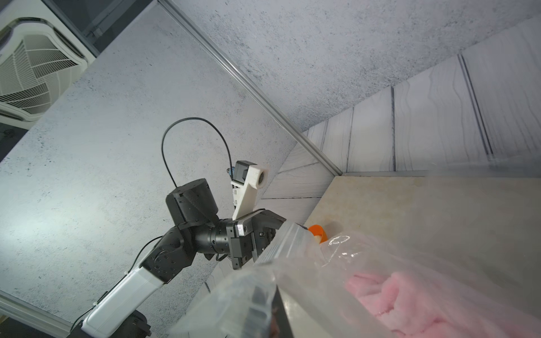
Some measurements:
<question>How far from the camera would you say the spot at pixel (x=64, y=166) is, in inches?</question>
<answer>It's about 23.5 inches away.</answer>
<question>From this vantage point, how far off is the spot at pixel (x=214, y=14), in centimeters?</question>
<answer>About 58.9 centimeters from the camera.</answer>
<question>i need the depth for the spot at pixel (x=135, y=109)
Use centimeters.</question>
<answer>65.2 centimeters or so.</answer>
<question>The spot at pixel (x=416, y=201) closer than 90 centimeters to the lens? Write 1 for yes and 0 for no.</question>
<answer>1</answer>
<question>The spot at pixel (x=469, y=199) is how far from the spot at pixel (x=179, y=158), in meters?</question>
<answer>I'd say 0.805 meters.</answer>
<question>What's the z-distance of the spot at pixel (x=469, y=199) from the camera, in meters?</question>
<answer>Approximately 0.381 meters.</answer>
